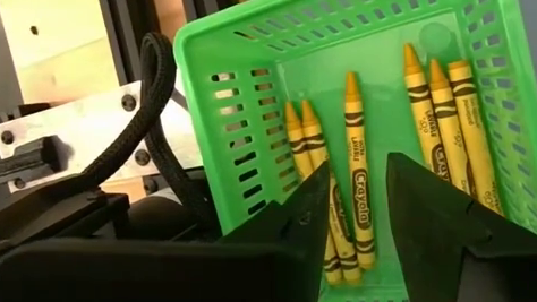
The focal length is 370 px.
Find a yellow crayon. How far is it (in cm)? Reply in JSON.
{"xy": [352, 98], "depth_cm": 16.4}
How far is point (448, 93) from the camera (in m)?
0.151
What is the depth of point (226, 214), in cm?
13.9
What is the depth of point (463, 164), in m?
0.151
